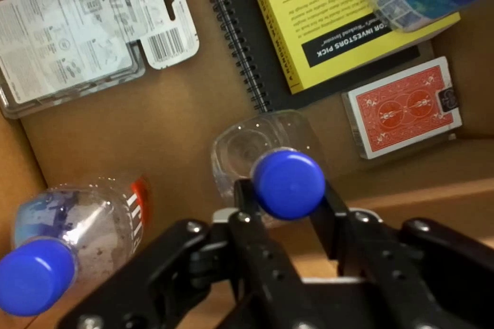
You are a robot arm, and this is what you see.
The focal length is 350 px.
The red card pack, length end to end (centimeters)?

9.5 cm.

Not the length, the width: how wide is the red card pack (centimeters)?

6.6 cm.

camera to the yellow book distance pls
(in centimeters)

28.2 cm.

